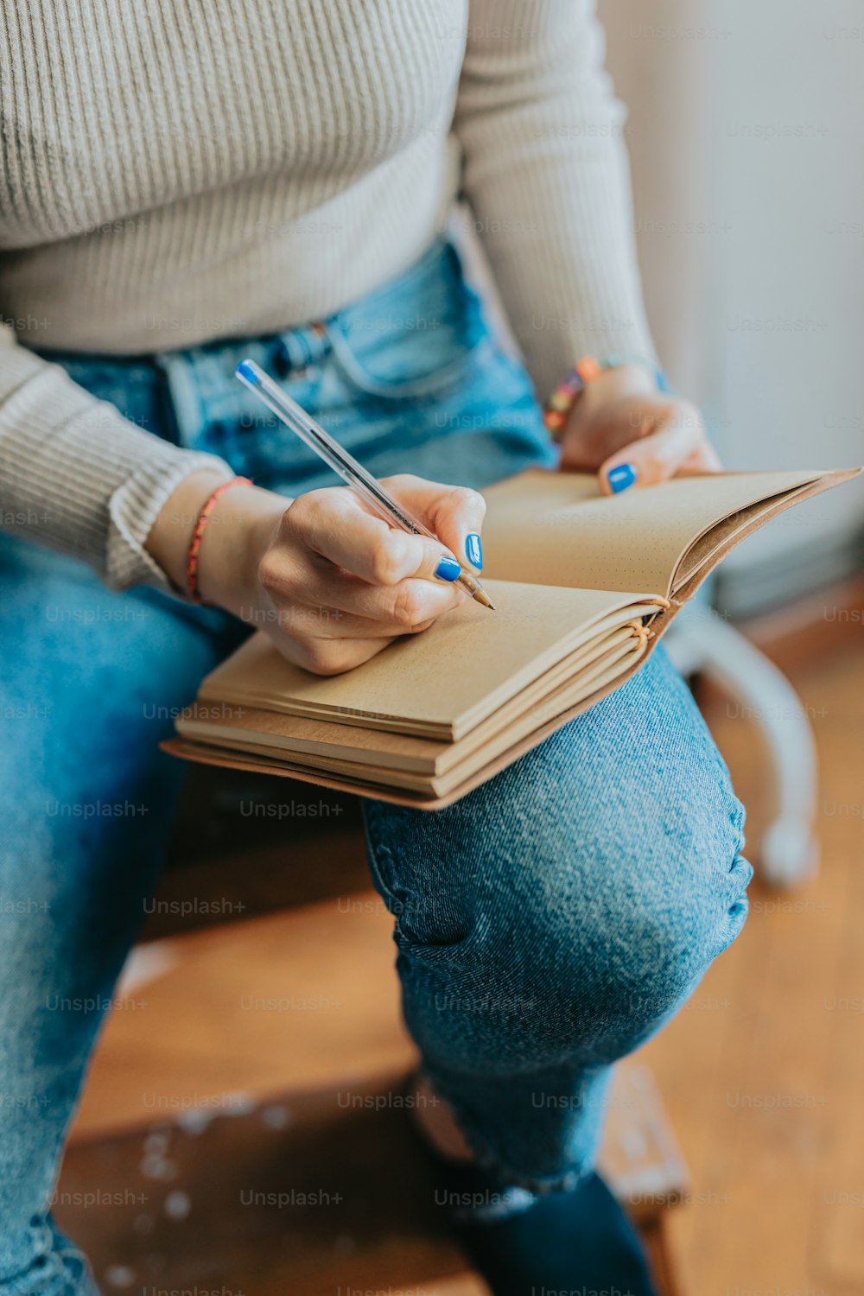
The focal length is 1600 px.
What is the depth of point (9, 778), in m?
0.689
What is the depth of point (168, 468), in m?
0.686
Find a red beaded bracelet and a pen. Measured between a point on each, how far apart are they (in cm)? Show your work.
Red beaded bracelet: pixel (200, 534), depth ≈ 67.9 cm
Pen: pixel (344, 464), depth ≈ 61.8 cm
Offset in the image plane ≈ 6.8 cm
Depth offset = 67.9 - 61.8 = 6.1 cm
Total distance = √(offset in the image plane² + depth offset²) = √(6.8² + 6.1²) = 9.1 cm
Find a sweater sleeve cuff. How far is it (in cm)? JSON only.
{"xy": [145, 512], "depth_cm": 68.4}
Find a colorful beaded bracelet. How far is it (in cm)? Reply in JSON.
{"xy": [581, 383], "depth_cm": 79.6}
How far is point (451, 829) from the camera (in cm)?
63.3
